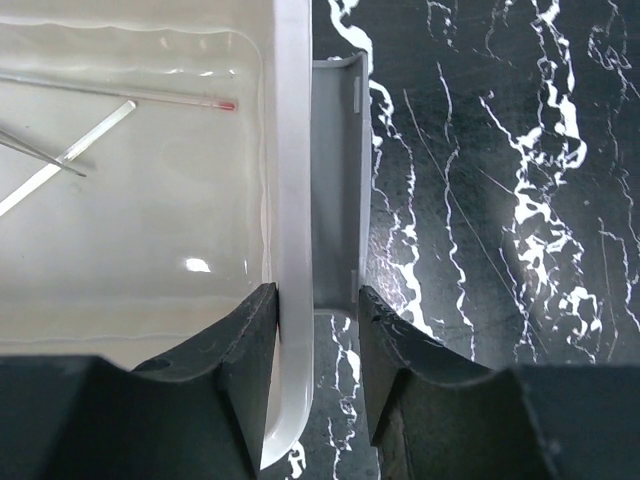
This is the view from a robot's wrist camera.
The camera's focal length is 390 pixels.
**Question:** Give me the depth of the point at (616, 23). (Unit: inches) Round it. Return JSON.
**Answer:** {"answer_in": 11}

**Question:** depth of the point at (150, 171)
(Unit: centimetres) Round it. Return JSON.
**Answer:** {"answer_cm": 26}

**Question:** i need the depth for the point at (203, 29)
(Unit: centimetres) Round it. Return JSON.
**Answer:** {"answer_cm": 24}

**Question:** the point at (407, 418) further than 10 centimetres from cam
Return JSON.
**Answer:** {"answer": false}

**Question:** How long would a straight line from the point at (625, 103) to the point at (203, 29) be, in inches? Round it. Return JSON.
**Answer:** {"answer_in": 12}

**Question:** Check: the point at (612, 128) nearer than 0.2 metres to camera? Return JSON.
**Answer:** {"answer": false}

